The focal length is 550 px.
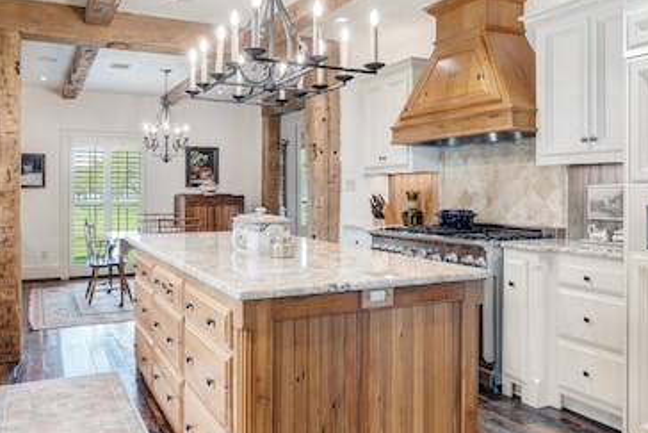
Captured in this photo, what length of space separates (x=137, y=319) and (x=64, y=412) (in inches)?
30.7

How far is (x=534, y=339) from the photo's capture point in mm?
3446

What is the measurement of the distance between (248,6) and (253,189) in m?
4.91

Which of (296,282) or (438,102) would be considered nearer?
(296,282)

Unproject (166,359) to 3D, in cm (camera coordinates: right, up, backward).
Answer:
(-84, -75, -283)

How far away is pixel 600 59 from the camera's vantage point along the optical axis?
3374mm

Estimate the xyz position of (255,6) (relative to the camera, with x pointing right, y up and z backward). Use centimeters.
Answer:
(-32, 95, -243)

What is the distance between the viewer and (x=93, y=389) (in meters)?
3.37

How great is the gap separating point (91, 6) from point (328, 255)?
264 centimetres

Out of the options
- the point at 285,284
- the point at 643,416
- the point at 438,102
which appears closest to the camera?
the point at 285,284

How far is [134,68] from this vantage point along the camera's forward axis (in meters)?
6.32

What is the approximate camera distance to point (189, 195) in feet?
25.4

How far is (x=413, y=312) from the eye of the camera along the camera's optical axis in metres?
2.17

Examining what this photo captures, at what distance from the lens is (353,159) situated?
5497 mm

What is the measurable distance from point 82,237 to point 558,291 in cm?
656

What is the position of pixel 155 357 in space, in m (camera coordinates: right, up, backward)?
(-0.97, -0.81, -3.08)

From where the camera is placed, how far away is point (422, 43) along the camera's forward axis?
5099mm

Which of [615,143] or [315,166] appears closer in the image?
[615,143]

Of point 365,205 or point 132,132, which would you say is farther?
point 132,132

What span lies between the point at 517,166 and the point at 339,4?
180 centimetres

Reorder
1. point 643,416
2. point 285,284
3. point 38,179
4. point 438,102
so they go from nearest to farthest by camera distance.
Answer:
point 285,284
point 643,416
point 438,102
point 38,179

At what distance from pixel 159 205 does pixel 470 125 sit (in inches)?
220

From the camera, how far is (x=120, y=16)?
4233 millimetres
